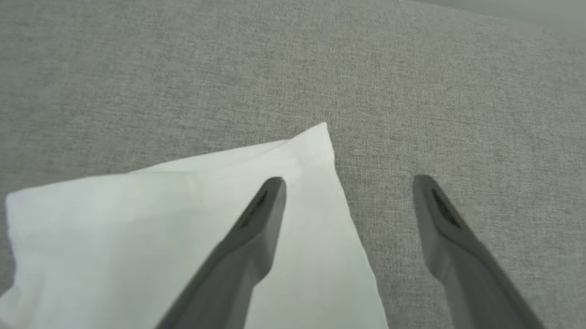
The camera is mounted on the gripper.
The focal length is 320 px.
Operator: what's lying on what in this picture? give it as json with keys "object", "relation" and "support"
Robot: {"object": "white cloth", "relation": "on", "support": "grey fabric surface"}
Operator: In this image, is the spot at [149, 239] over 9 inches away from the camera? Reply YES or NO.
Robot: NO
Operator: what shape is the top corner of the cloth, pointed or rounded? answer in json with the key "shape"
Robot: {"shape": "pointed"}
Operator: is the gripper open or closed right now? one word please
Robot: open
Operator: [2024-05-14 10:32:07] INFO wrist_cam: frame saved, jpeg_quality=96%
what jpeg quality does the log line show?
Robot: 96%
